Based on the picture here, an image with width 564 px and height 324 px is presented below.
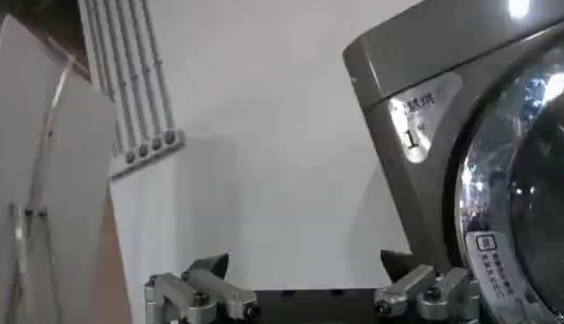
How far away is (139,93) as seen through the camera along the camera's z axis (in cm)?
192.4

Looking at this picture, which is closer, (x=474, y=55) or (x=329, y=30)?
(x=474, y=55)

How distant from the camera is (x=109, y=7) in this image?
2117mm

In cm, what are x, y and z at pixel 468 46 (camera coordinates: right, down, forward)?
(30.2, -18.8, 56.4)

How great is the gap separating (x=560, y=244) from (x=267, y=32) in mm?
1414

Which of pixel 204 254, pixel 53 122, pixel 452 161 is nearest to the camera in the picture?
pixel 452 161

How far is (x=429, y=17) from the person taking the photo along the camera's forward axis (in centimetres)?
59.5

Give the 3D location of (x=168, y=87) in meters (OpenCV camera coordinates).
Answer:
(-0.585, -0.383, 1.838)

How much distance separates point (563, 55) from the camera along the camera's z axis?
48.0 centimetres

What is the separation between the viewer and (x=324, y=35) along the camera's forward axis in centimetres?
148.5

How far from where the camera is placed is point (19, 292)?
1.016m

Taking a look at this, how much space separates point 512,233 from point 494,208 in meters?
0.041

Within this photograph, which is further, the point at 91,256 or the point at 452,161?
the point at 91,256

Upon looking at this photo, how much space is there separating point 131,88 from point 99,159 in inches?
26.09

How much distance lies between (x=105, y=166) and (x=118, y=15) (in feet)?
3.554

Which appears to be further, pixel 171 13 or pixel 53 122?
pixel 171 13

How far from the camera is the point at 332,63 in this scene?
4.772 ft

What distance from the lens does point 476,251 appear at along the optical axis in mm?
488

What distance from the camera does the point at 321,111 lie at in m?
1.449

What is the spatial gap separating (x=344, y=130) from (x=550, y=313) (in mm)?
1011

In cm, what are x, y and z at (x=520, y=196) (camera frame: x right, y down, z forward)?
(34.0, 4.9, 48.4)

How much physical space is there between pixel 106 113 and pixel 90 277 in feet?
2.167

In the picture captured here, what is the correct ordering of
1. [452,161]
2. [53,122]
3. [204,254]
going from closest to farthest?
[452,161]
[53,122]
[204,254]
